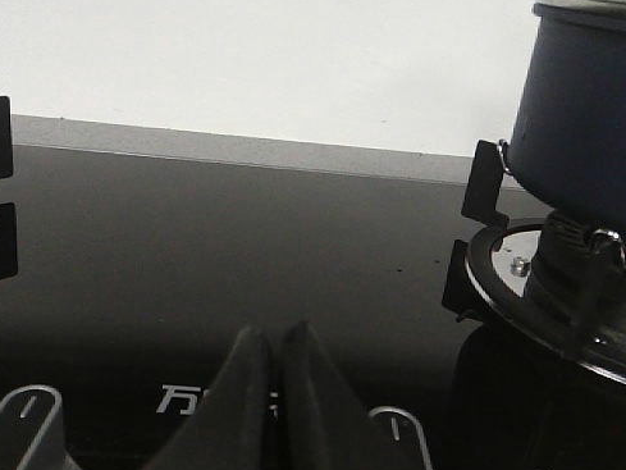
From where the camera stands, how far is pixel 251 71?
53.8cm

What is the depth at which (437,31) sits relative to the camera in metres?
0.538

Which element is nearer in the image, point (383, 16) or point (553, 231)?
point (553, 231)

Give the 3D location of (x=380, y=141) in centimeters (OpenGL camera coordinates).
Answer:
(6.2, 8.5, -57.6)

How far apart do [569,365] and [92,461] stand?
0.205 m

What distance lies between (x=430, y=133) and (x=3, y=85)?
0.378 metres

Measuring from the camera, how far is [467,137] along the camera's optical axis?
22.89 inches

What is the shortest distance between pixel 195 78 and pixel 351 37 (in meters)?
0.139

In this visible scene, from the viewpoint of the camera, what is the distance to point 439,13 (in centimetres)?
53.2

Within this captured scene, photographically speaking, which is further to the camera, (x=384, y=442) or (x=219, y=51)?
(x=219, y=51)

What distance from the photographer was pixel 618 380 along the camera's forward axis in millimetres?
283

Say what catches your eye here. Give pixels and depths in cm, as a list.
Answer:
- pot (611, 119): 25.3 cm

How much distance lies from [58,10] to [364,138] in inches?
11.14

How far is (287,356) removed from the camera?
102 millimetres

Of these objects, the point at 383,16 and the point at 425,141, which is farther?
the point at 425,141

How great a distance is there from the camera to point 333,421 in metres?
0.083

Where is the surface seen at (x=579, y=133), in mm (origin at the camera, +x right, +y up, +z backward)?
(109, 42, -266)

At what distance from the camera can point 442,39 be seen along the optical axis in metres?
0.541
